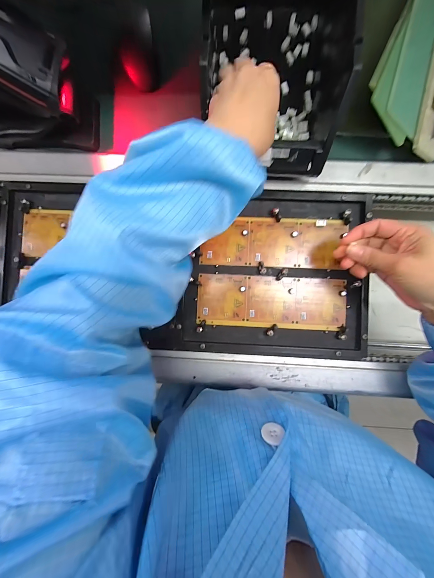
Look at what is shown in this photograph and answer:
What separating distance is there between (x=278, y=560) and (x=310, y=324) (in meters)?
0.250

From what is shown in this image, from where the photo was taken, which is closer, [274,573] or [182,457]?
[274,573]

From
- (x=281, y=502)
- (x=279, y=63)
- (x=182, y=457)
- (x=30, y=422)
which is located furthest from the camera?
(x=279, y=63)

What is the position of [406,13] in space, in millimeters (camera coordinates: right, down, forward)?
(218, -318, 264)

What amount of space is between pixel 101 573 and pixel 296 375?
0.266 metres

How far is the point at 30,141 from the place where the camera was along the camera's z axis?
33.1 centimetres

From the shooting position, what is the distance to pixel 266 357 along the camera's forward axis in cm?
33.0

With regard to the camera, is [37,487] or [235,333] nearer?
[37,487]

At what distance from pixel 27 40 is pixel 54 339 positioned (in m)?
0.290

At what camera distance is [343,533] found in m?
0.136

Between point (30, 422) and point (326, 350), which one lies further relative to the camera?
point (326, 350)

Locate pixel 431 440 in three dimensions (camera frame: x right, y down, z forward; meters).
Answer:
(0.258, 0.183, 0.276)

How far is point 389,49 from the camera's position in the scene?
0.861 ft

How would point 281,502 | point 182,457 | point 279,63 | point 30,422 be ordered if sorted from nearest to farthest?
1. point 30,422
2. point 281,502
3. point 182,457
4. point 279,63

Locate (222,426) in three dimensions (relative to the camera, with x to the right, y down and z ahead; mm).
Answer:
(5, 125, 209)

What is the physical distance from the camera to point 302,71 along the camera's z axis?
319 millimetres

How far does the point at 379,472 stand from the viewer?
18.8cm

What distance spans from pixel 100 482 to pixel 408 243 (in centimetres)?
33.6

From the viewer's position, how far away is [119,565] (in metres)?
0.128

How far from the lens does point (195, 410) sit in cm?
23.2

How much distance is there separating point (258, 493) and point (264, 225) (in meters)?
0.297

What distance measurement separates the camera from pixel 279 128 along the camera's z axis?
0.321 meters

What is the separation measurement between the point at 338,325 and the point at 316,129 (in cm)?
27.5
